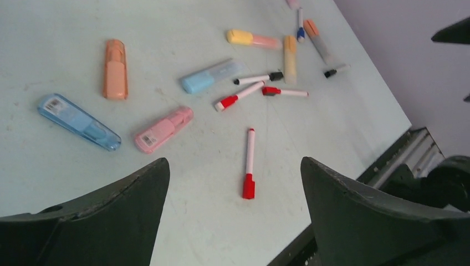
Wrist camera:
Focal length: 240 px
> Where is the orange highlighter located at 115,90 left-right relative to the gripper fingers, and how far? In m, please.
left 0.140
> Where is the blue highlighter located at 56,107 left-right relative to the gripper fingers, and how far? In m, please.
left 0.183
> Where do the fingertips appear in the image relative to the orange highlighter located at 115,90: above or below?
below
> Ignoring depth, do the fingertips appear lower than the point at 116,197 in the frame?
no
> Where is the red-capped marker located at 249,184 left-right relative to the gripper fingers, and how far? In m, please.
right 0.019
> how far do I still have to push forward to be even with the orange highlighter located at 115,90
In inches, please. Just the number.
5.3
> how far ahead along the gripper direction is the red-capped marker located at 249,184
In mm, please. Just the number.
71
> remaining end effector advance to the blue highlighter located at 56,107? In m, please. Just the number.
0.094
